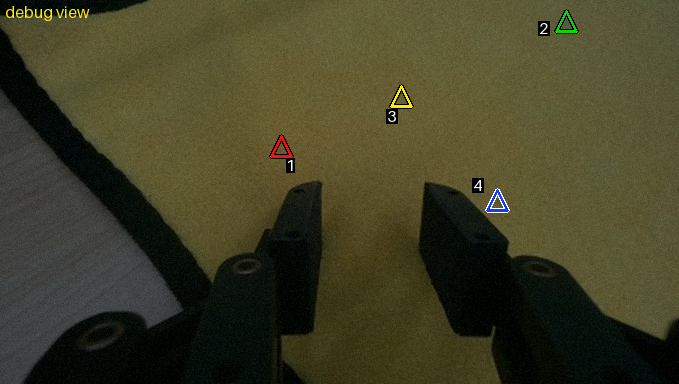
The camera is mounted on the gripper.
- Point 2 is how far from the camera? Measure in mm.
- 195 millimetres, roughly.
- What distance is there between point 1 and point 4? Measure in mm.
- ~80 millimetres
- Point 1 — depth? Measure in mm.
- Depth: 124 millimetres.
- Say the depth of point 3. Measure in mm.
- Roughly 148 millimetres.
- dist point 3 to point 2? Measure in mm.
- approx 125 millimetres
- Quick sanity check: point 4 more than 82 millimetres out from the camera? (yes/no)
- Yes
